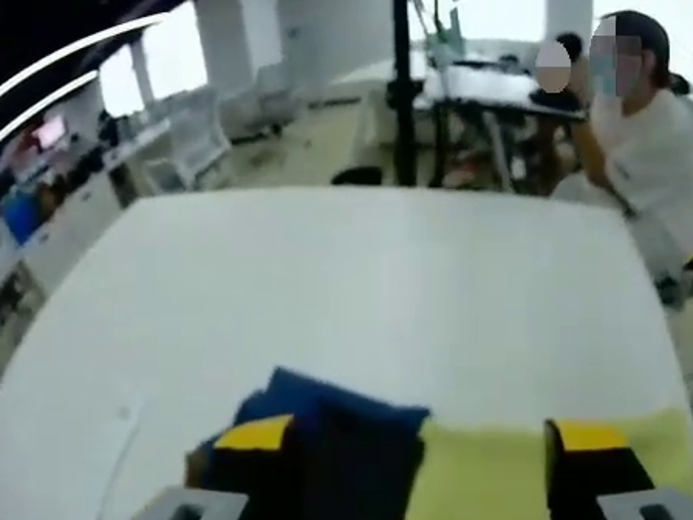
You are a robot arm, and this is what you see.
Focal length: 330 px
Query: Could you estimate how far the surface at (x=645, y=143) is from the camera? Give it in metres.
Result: About 0.498 metres
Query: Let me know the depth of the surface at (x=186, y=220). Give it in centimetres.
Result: About 63.8 centimetres
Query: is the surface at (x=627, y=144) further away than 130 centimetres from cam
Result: No
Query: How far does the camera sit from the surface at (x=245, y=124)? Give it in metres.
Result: About 3.032 metres
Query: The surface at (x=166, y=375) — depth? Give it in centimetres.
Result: About 33.5 centimetres
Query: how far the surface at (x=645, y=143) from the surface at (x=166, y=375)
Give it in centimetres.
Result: About 101.5 centimetres
